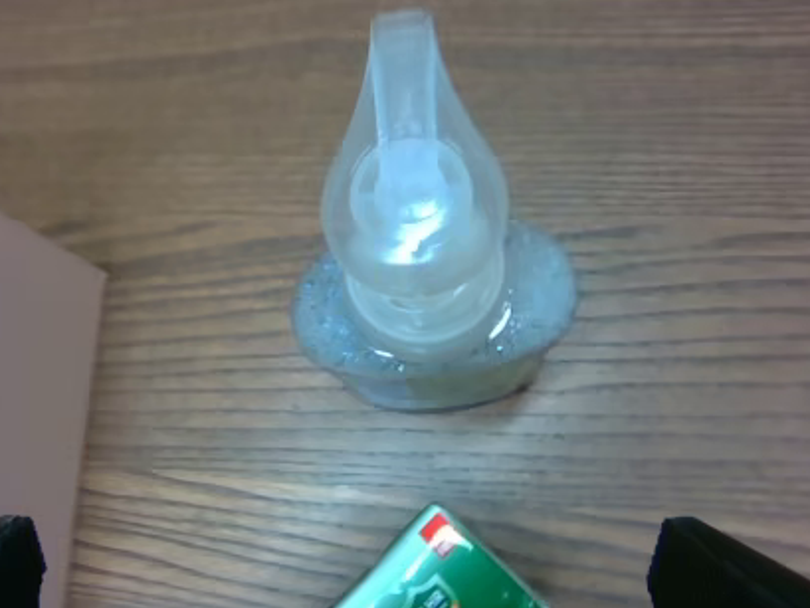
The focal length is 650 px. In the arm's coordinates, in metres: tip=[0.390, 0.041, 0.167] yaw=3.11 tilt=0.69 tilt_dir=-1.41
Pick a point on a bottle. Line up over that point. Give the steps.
Bottle: at (432, 309)
Going straight down, the gripper lands at: (405, 511)
Error right in the image ~ 0.014 m
Error up in the image ~ 0.052 m
Image right, in the arm's axes = (cos(yaw), sin(yaw)) = (cos(3.11), sin(3.11)) = (-1.000, 0.032)
Image up, in the arm's axes = (-sin(yaw), cos(yaw)) = (-0.032, -1.000)
Move = error right * image right + error up * image up = 0.014 * (-1.000, 0.032) + 0.052 * (-0.032, -1.000) = (-0.016, -0.052) m
Goal = tip + move = (0.390, 0.041) + (-0.016, -0.052) = (0.374, -0.011) m
Length of the move = sqrt((-0.016)**2 + (-0.052)**2) = 0.054 m
Lined up before the move (within 0.02 m)? 0.054 >= 0.02, so no
